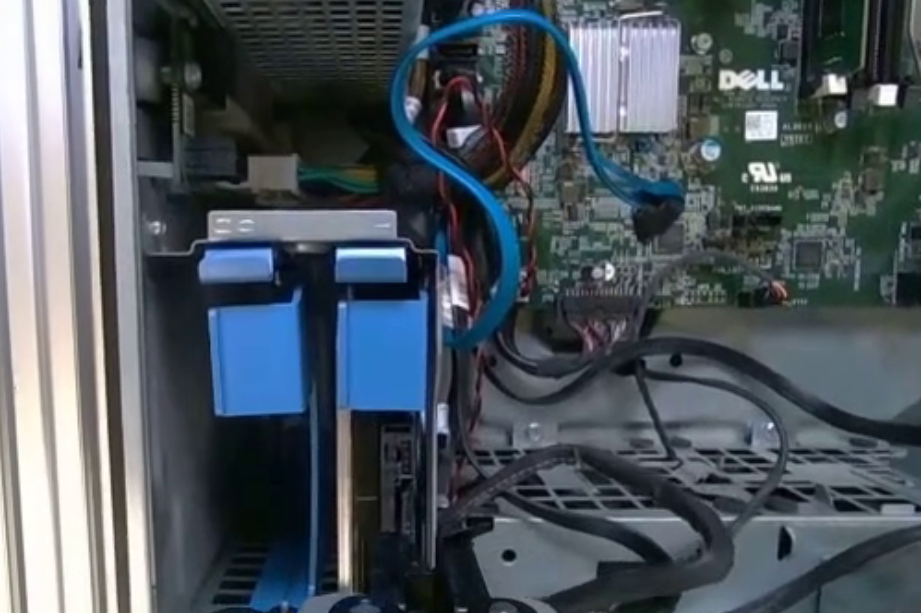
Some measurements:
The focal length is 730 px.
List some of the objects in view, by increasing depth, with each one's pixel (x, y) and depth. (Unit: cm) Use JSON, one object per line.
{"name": "black cable", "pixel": [639, 543], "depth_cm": 22.4}
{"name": "black cable", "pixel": [772, 482], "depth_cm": 24.8}
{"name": "silver heatsink", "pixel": [630, 67], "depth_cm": 28.8}
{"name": "black cable", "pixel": [711, 257], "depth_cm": 30.2}
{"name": "black cable", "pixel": [506, 336], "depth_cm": 30.8}

